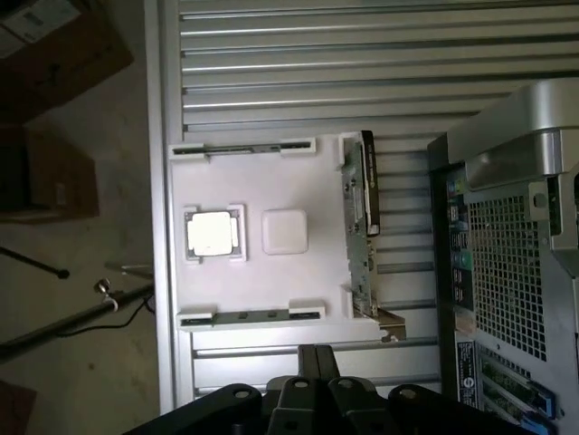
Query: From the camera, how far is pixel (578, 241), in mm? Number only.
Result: 221
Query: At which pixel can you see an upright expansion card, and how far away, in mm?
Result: (357, 227), 317 mm
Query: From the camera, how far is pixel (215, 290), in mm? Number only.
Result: 368
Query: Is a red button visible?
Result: Nope.
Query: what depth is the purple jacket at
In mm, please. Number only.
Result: No purple jacket in view.
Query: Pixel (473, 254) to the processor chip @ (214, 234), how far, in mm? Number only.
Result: 243
